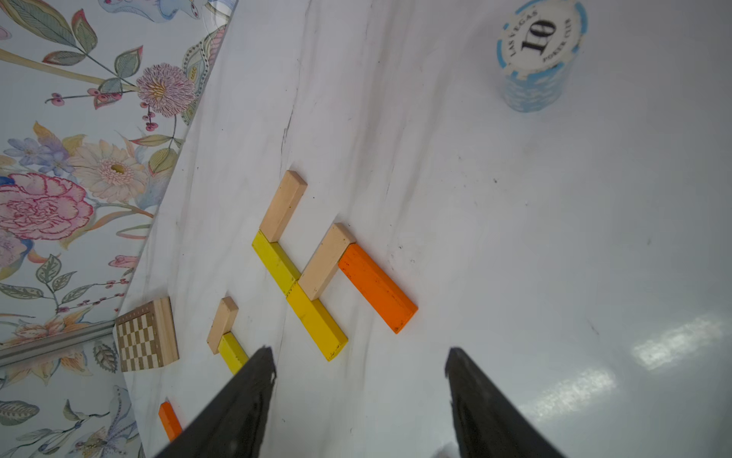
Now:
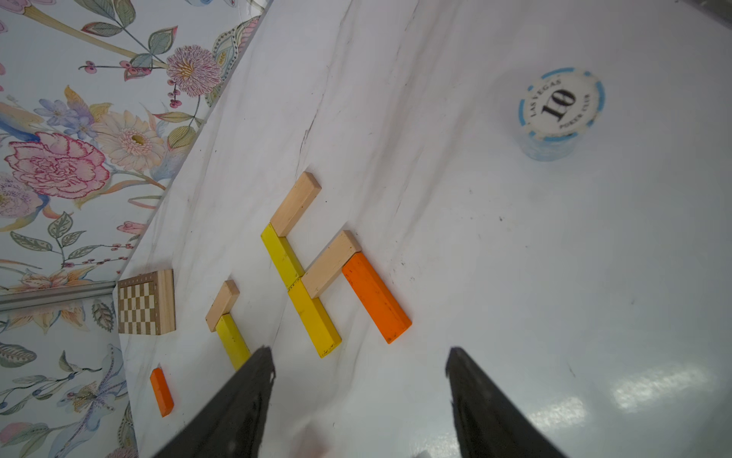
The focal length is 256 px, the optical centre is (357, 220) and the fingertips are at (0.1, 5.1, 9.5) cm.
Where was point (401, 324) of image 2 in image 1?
[407, 310]
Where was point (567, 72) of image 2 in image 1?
[542, 1]
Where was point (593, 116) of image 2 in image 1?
[578, 41]
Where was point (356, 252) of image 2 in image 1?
[350, 243]
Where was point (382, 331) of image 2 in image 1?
[388, 321]
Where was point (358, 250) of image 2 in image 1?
[353, 241]
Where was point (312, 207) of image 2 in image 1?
[300, 205]
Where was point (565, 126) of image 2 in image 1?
[548, 58]
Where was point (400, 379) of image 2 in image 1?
[413, 370]
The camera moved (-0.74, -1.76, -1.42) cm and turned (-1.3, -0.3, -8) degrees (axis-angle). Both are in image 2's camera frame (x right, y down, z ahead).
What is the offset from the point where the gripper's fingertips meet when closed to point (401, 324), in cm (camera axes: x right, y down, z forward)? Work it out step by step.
In image 1: (407, 310)
Lens distortion: small, but non-square pixels can throw off triangulation
Depth by eye ~ 25.3 cm
Right of the camera ~ 4.4 cm
Down from the camera ~ 9.6 cm
From the fingertips = (right, down, depth) - fingertips = (4.4, 9.6, 25.3) - (0.1, 5.1, 9.5) = (4.3, 4.5, 15.8) cm
Between the fingers? no
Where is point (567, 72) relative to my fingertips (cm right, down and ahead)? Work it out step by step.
In image 1: (542, 1)
Lens distortion: small
Corrected for the turn = (542, 1) rotated by (1.3, 0.3, 8) degrees = (577, 19)
Parallax in y = 19 - 72 = -53 px
Pixels from centre = 19 - 220 = -201 px
Depth = (focal length * move down - pixels from centre * move ahead) / parallax = (256 * (-1.76) - (-201) * (-1.42)) / (-53) = (-450.56 - 285.42) / (-53) = -735.98 / (-53) = 13.9 cm
Right of the camera ~ 11.5 cm
Down from the camera ~ -7.5 cm
From the fingertips = (right, down, depth) - fingertips = (11.5, -7.5, 13.9) - (0.1, 5.1, 9.5) = (11.4, -12.6, 4.4) cm
Between the fingers? no
